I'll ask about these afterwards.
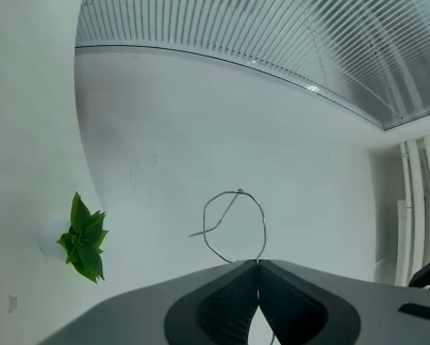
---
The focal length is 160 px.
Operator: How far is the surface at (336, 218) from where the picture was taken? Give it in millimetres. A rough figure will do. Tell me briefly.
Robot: 751mm from the camera.
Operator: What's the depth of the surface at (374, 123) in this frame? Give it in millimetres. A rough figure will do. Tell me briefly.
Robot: 608mm from the camera.
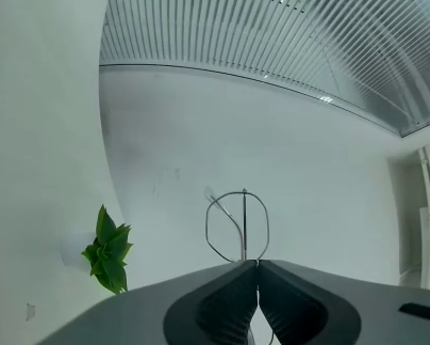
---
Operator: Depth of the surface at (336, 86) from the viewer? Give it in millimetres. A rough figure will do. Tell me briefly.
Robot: 469mm.
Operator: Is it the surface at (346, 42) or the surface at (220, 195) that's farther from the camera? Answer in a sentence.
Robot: The surface at (220, 195) sits farther back.
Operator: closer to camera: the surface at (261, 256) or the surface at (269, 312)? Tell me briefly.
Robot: Should be the surface at (269, 312).
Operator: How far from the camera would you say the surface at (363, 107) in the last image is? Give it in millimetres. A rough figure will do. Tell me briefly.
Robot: 518mm, roughly.
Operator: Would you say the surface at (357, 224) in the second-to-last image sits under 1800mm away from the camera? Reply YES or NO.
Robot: YES
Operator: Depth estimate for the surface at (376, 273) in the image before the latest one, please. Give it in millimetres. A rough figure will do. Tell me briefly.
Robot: Maybe 741mm.
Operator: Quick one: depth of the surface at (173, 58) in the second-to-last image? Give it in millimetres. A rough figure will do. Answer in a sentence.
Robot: Its depth is about 496mm.
